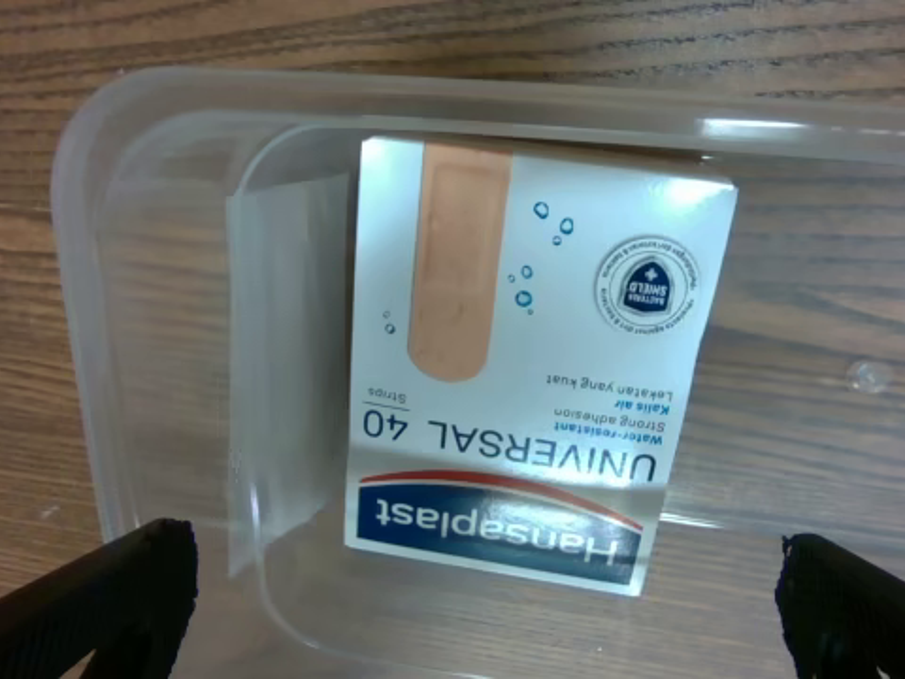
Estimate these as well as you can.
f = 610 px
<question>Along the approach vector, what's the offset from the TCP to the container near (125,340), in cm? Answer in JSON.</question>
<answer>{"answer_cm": 10.8}</answer>
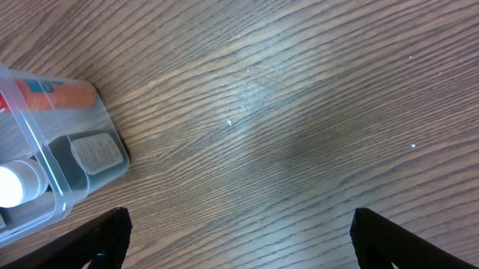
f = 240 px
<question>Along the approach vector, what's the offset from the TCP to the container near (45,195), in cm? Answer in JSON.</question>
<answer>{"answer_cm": 7.2}</answer>
